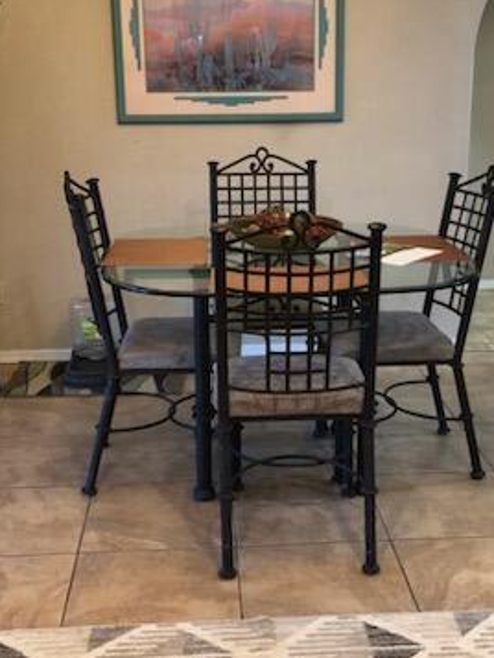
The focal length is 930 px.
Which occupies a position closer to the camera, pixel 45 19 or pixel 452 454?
pixel 452 454

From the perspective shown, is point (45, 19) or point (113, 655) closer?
point (113, 655)

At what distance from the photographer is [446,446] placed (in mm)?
3393

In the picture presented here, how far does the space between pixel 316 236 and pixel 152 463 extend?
1057mm

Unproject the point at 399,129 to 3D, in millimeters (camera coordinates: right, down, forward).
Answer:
(696, -911, 4240)

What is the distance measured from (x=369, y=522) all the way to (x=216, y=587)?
449mm

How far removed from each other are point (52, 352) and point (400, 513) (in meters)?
2.13

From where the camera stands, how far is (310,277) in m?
2.33

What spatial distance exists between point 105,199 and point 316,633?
2.51m

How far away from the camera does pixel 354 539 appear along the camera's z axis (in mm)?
2746

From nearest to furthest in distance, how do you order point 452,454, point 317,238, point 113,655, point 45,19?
point 113,655
point 317,238
point 452,454
point 45,19

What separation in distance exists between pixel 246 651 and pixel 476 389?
6.86 ft

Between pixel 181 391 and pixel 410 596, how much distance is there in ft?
5.71

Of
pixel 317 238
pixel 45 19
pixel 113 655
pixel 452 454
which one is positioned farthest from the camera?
pixel 45 19

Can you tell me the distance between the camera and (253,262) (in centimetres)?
264

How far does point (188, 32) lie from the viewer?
407 centimetres

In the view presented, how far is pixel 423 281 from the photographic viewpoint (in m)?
2.83

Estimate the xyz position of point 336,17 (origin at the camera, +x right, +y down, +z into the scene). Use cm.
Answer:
(40, -138, 409)

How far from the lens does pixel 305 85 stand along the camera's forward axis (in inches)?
164

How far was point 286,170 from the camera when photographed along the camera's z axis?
424 cm

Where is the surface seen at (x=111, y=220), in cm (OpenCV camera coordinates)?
(-62, -50, 428)

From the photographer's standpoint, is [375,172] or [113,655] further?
[375,172]

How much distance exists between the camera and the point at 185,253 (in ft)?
10.5
